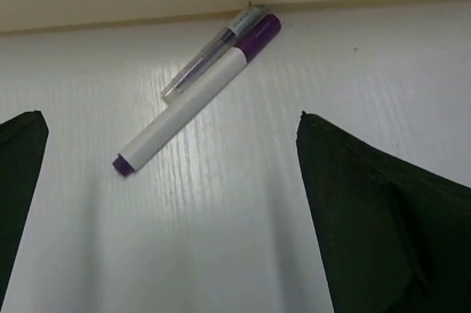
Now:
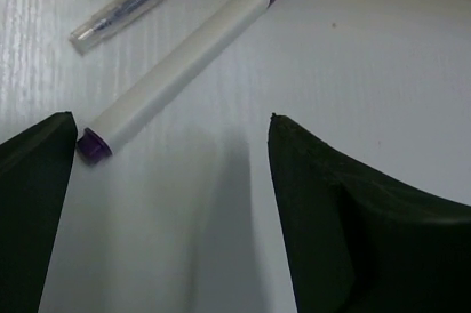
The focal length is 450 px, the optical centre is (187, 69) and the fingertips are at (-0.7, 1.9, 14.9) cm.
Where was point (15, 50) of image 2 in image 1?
[131, 110]
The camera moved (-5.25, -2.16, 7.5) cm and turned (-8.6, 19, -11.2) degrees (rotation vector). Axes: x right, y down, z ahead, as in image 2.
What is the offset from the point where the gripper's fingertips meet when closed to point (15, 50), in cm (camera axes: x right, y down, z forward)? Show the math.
Match in image 1: (131, 110)
Lens distortion: small
With the camera's turn undone = (131, 110) rotated by (8.6, -19, 11.2) degrees = (-34, 14)
Parallax in x = -34 - 15 = -49 px
Pixels from centre = -34 - 187 = -221 px
Depth = (focal length * move right - pixels from centre * move ahead) / parallax = (450 * (-5.25) - (-221) * 7.5) / (-49) = (-2362.5 - (-1657.5)) / (-49) = -705 / (-49) = 14.4 cm
Right of the camera = (x - centre x) * depth / focal length = (15 - 187) * 14.4 / 450 = -5.5 cm
Down from the camera = (y - centre y) * depth / focal length = (50 - 69) * 14.4 / 450 = -0.6 cm
Offset = (right, down, depth) - fingertips = (-5.5, -0.6, 14.4) - (-0.7, 1.9, 14.9) = (-4.8, -2.5, -0.5) cm
If I closed now, would that point be between the fingertips? no
